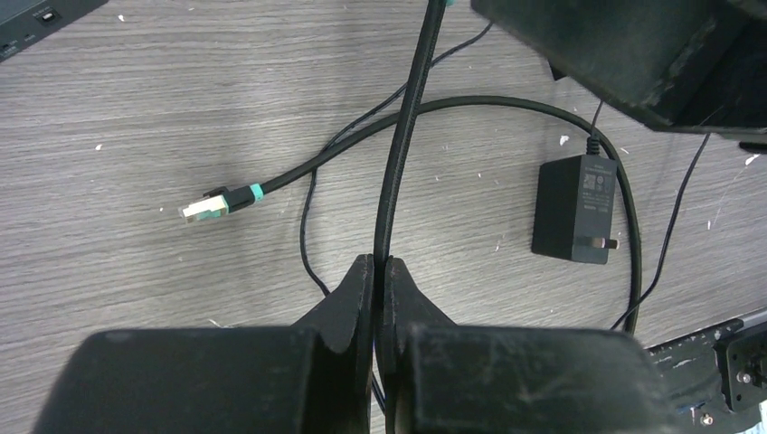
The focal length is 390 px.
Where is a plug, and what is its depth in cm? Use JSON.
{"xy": [576, 178], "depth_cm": 26.4}
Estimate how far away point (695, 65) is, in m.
0.120
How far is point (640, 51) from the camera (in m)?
0.120
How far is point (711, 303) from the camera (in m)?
0.367
